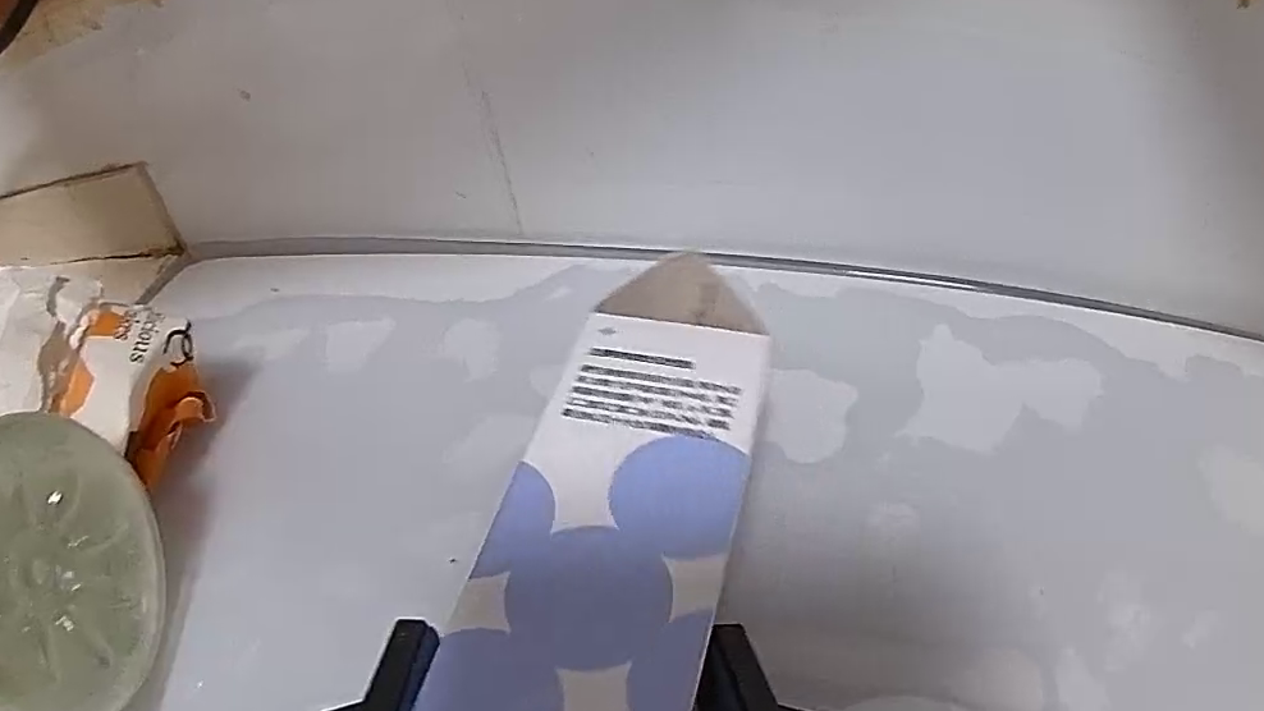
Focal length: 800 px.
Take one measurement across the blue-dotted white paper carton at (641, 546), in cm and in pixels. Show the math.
Real size ≈ 3.5 cm
Opposite edges: (500, 505), (723, 571)
Size in pixels = √((723 - 500)² + (571 - 505)²) = 233 px
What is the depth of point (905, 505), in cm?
15.3
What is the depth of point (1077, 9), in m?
0.128
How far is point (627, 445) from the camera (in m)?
0.126
